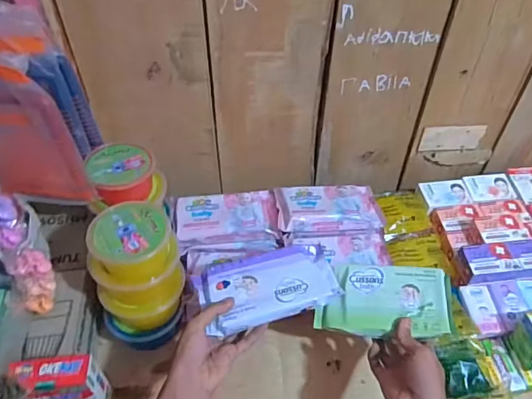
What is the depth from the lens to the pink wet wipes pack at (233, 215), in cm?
77.9
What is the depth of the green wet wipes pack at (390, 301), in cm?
64.3
